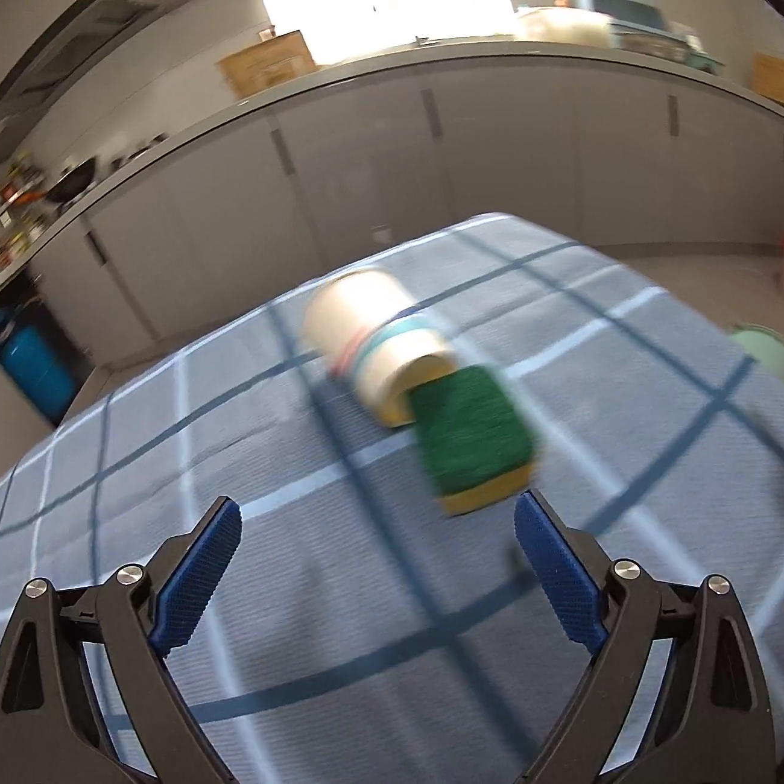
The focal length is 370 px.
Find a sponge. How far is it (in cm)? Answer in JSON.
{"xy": [477, 450], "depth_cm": 16.1}
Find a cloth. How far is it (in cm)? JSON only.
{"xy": [373, 635], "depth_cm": 13.9}
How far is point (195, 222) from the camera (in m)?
1.030
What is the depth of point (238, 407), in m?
0.262
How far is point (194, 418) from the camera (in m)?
0.270
